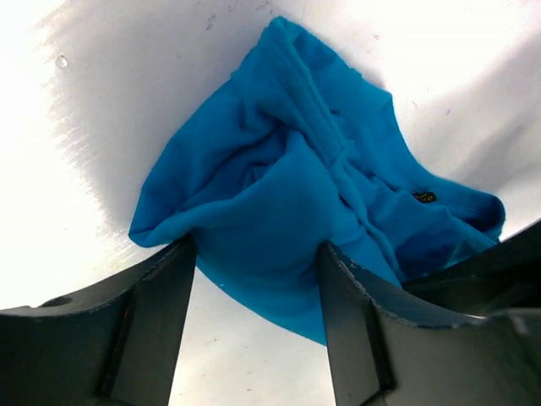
dist the surface at (67, 30) to the blue cloth at (279, 194)? 9 cm.
Estimate how far from the lens the surface at (255, 379) is. 26 cm.
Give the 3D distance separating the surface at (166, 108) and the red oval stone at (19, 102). No red oval stone in view.
